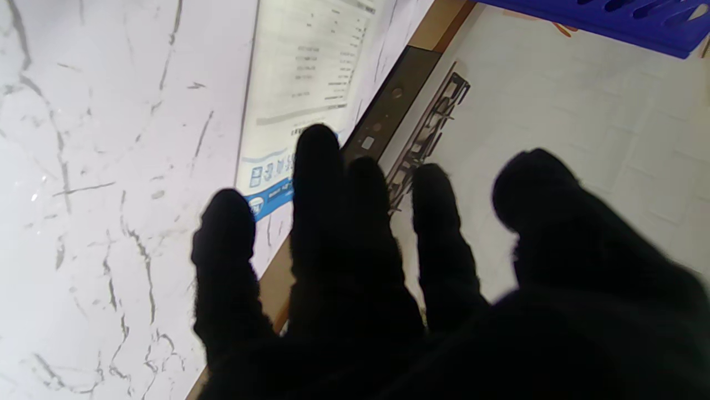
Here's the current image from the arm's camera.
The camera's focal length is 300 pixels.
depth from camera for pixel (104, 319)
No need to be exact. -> around 236 mm
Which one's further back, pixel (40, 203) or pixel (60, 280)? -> pixel (60, 280)
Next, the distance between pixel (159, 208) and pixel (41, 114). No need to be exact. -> around 105 mm
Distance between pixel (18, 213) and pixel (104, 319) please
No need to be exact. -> around 122 mm
